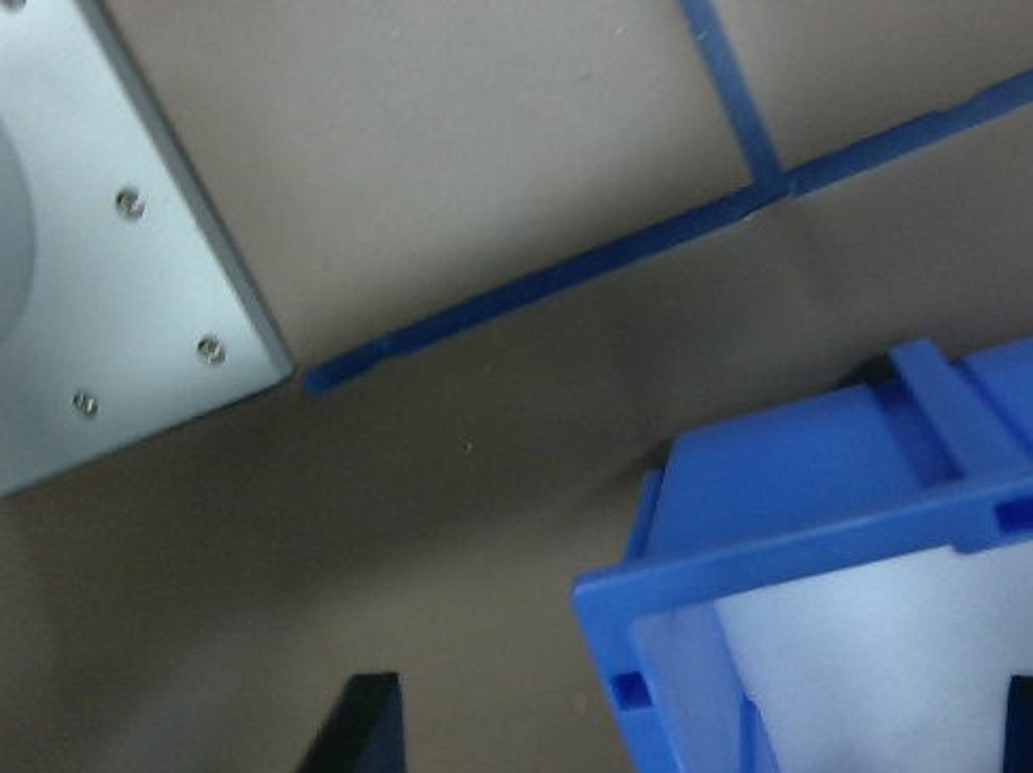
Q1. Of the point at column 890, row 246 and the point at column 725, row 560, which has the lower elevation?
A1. point at column 890, row 246

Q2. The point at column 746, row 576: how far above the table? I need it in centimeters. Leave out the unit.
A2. 13.7

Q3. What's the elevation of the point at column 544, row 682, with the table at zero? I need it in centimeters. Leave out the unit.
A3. 0.0

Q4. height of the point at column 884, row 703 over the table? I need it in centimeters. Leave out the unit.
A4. 2.1

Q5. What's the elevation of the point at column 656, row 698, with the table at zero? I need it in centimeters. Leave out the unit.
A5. 13.7

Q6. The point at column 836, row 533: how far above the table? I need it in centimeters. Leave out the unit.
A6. 13.9

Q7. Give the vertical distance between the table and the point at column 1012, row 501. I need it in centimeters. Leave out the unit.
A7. 14.0

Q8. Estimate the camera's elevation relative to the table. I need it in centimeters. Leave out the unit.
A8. 34.1

